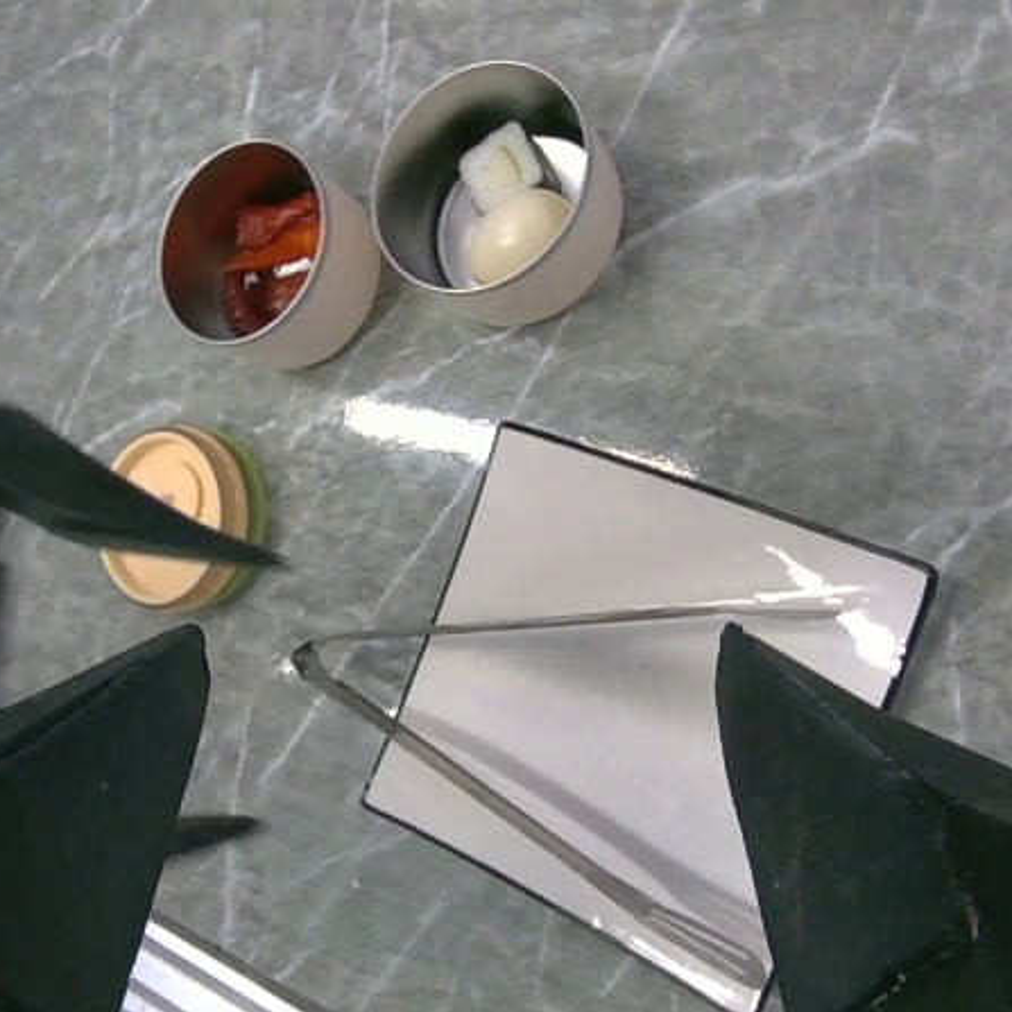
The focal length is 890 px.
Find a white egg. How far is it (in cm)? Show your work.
Location: (519, 227)
Endpoints: (472, 275), (554, 193)
Span in pixels = sqrt((554 - 472)^2 + (275 - 193)^2) = 116 px
Actual span ≈ 5.6 cm
Depth = focal length * actual span / span in pixels = 890 * 5.6 / 116 = 43.0 cm
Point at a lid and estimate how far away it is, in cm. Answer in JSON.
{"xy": [161, 462], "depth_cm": 54.1}
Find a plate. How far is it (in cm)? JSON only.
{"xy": [589, 723], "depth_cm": 43.2}
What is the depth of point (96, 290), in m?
0.620
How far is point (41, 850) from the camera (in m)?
0.096
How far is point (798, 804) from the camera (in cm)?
10.8
